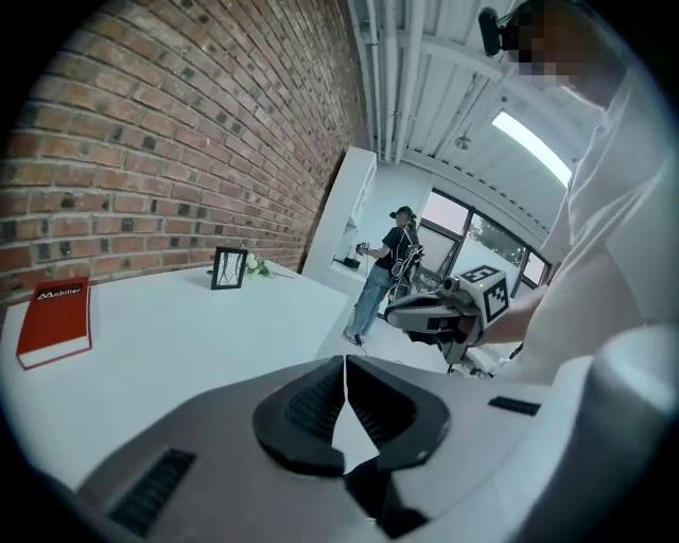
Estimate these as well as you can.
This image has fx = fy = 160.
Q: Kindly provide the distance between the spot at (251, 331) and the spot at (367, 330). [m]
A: 1.727 m
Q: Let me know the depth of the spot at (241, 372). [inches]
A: 10.3 in
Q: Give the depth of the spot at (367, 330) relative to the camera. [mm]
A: 1921 mm
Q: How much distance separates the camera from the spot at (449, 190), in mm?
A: 2447 mm
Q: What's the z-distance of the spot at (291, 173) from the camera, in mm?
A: 871 mm
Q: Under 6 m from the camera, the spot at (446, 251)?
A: yes
